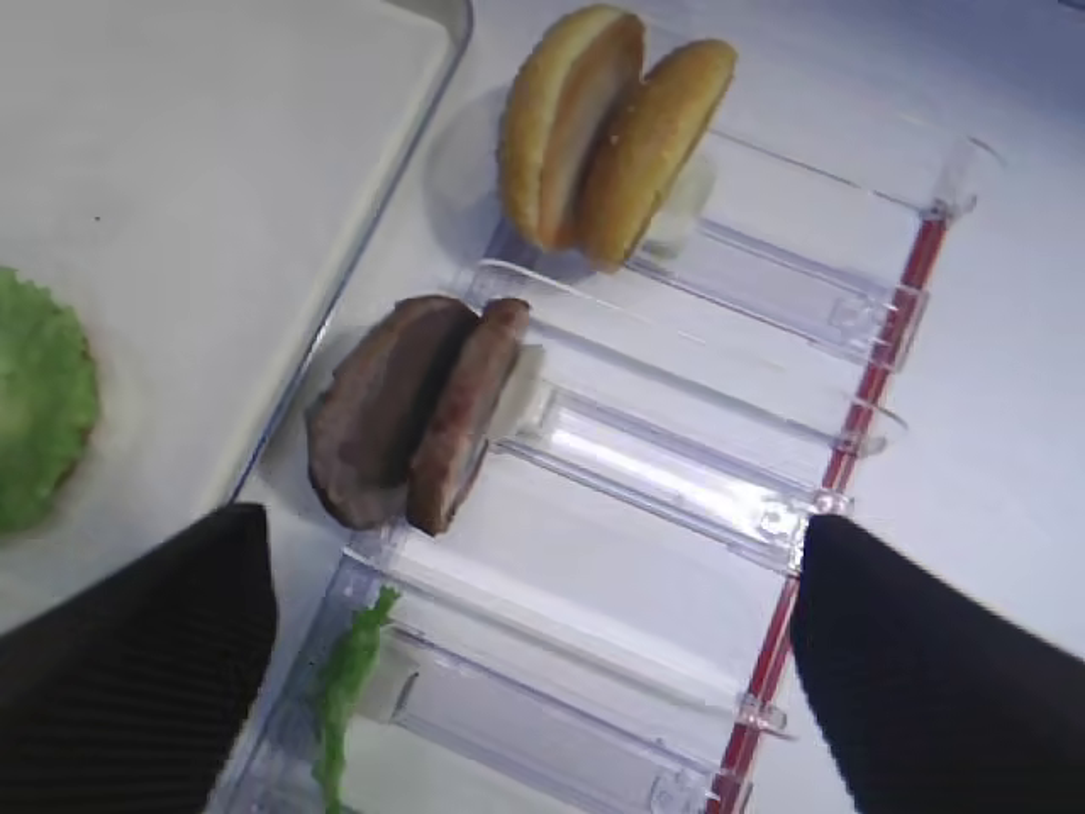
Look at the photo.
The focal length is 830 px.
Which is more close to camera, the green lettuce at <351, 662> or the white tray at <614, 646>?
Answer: the green lettuce
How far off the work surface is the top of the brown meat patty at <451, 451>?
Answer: 9.5 centimeters
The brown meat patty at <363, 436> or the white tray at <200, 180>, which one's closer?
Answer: the brown meat patty
